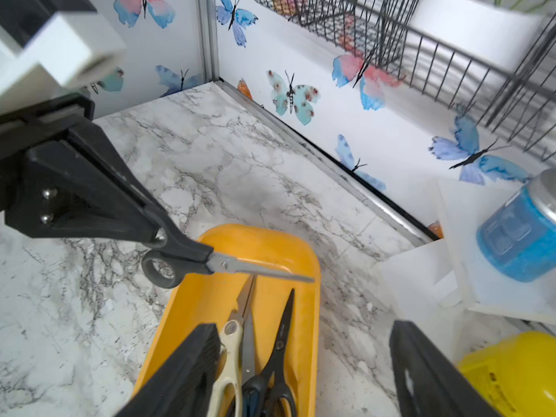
Input: You're looking through the wrist camera. How would you move to aim straight at the scissors at pixel (261, 401)? Round it.
Output: 1 in left; 9 in down.
Input: Should the hand be moved left or right to match up with the yellow canister?
Output: Right.
Input: How far must the end effector move forward until its tips are level with the yellow canister? Round it.
Output: 3 in.
